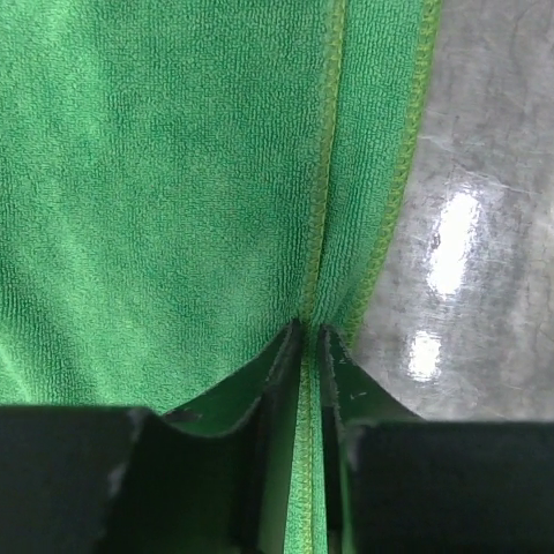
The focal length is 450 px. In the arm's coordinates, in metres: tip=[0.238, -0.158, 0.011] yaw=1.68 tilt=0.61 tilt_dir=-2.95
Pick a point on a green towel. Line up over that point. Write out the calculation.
Green towel: at (184, 167)
Spot straight below the gripper: (309, 333)
Offset right in the image ≈ -0.039 m
Offset up in the image ≈ 0.053 m
Image right, in the arm's axes = (cos(yaw), sin(yaw)) = (cos(1.68), sin(1.68)) = (-0.109, 0.994)
Image up, in the arm's axes = (-sin(yaw), cos(yaw)) = (-0.994, -0.109)
Move = offset right · image right + offset up · image up = -0.039 · (-0.109, 0.994) + 0.053 · (-0.994, -0.109) = (-0.048, -0.045) m
Target = tip + move = (0.238, -0.158) + (-0.048, -0.045) = (0.190, -0.203) m
Length of the move = √((-0.048)² + (-0.045)²) = 0.066 m
Lined up before the move (within 0.02 m)? 0.066 ≥ 0.02, so no
